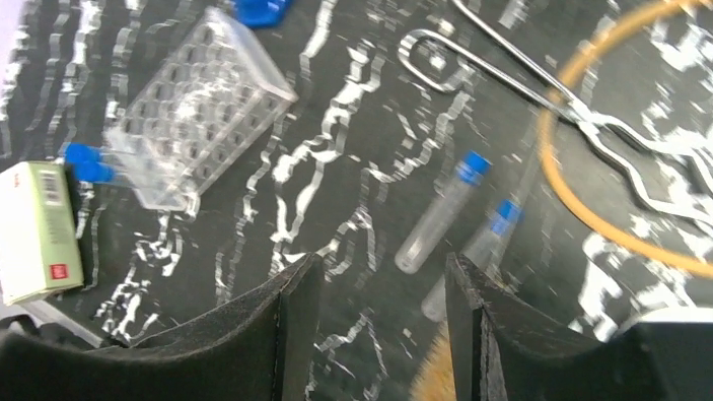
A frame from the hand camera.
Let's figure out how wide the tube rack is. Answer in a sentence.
From the image, the width of the tube rack is estimated at 13.7 cm.
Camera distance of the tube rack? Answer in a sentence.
From where the picture was taken, the tube rack is about 34.4 cm away.
